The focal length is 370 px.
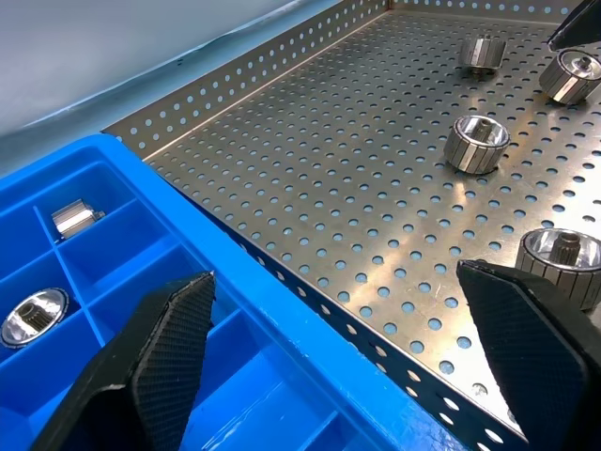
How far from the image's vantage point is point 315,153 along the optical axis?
0.360 metres

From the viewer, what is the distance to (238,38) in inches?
23.02

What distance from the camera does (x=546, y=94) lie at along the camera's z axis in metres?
0.353

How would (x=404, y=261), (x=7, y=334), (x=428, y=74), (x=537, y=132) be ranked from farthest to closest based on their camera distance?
(x=428, y=74), (x=537, y=132), (x=404, y=261), (x=7, y=334)

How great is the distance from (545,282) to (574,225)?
8.53 inches

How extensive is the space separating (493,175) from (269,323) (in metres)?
0.245

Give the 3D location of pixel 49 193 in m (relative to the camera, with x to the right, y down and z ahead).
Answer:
(-0.158, -0.021, 0.230)

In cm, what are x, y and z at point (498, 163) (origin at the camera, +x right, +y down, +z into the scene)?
(16.3, -5.2, 30.4)

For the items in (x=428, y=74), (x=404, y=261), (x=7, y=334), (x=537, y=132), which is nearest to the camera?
(x=7, y=334)

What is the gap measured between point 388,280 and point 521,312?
0.176 m

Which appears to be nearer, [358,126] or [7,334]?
[7,334]

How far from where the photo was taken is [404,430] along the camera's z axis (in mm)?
101

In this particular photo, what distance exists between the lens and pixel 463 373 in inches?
7.81

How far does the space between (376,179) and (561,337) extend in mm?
260

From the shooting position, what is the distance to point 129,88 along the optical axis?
1.711ft

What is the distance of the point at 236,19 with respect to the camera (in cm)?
66.2

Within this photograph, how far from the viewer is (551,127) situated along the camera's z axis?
0.321 metres

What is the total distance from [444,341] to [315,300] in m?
0.083

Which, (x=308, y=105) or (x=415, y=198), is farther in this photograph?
(x=308, y=105)

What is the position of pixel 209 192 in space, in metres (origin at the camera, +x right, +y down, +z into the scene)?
(-0.087, -0.033, 0.354)

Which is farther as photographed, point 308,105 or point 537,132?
point 308,105

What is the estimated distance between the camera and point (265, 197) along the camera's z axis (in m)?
0.332

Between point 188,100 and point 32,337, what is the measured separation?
13.15 inches
